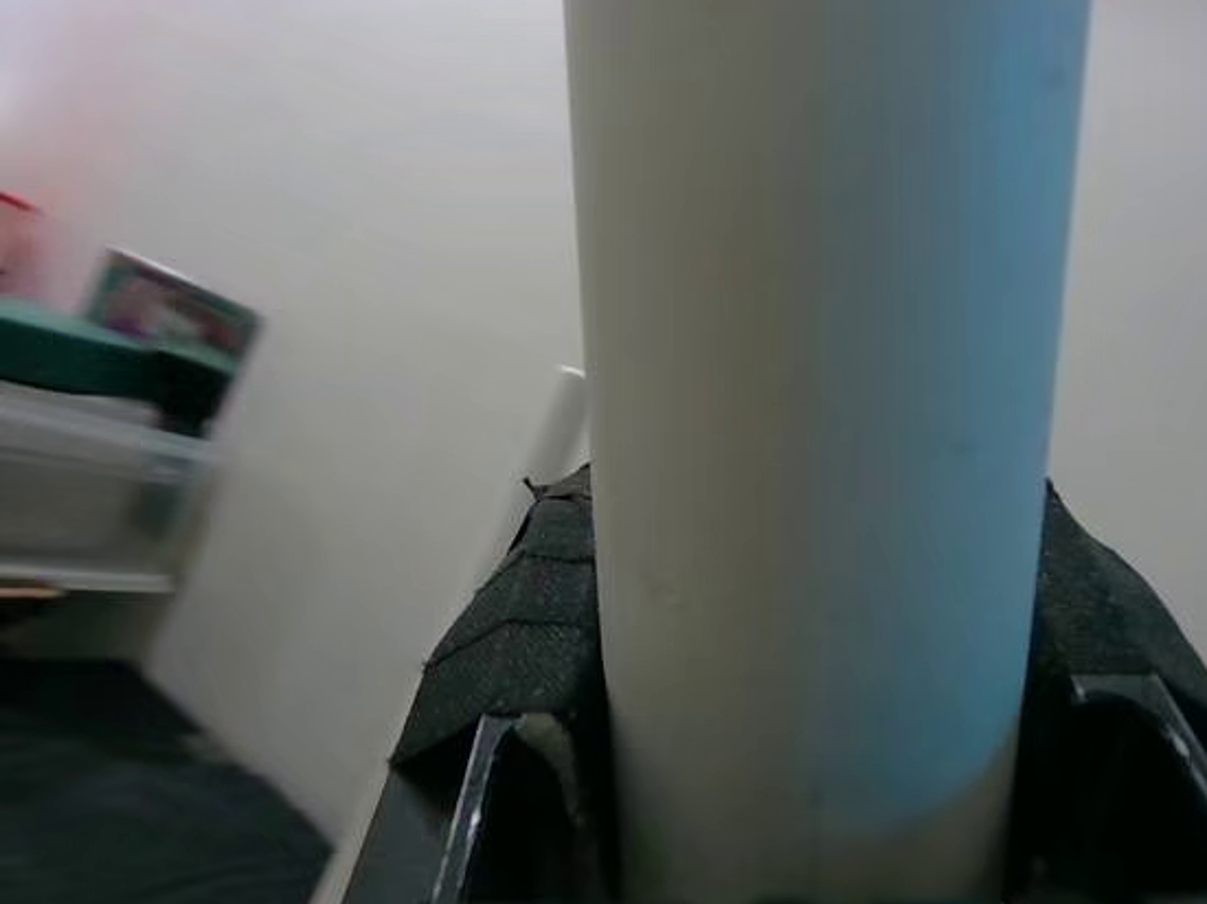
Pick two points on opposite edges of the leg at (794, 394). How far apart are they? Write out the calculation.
Actual size: about 3.1 cm
Opposite edges: (591, 394), (1052, 394)
Apparent size = 1052 - 591 = 461 px
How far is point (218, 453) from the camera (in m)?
0.861
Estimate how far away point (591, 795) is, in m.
0.063
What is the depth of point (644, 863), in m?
0.066
